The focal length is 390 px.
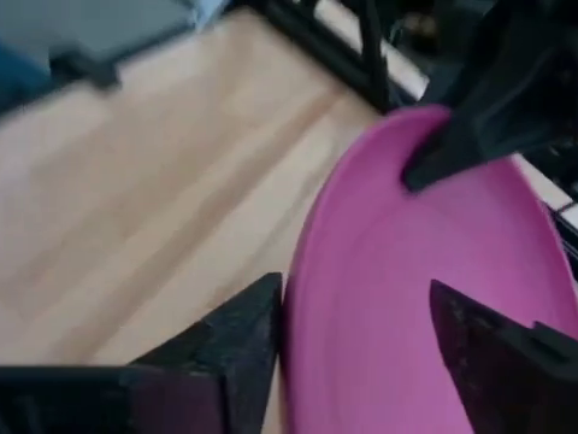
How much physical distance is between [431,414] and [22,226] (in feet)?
0.953

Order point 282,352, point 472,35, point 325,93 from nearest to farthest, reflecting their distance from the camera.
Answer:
point 282,352
point 472,35
point 325,93

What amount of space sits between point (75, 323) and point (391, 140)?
0.240m

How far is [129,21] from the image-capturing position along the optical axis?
44.2cm

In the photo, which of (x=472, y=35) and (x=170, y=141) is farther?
(x=170, y=141)

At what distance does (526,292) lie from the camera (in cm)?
20.0

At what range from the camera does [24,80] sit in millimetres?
349

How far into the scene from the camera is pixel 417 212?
0.176 m

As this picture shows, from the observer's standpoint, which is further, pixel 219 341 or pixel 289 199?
pixel 289 199

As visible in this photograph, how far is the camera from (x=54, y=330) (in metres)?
0.261

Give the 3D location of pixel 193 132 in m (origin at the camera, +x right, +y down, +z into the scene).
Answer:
(-0.095, -0.085, 0.397)

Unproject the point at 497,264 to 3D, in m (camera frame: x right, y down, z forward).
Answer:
(0.111, 0.025, 0.199)

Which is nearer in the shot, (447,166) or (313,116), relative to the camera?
(447,166)

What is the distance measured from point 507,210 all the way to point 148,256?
255 mm

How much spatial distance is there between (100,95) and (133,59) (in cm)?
6.7

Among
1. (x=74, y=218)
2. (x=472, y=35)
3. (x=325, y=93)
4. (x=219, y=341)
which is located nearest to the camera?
(x=219, y=341)

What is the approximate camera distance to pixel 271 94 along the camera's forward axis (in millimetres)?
479

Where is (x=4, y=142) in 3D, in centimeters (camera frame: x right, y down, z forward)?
(-21.9, -5.7, 31.3)

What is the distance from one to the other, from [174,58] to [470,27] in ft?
1.194

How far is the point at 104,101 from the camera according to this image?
373mm

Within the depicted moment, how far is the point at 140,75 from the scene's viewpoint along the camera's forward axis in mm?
408

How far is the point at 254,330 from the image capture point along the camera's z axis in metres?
0.076

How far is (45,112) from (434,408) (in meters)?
0.364
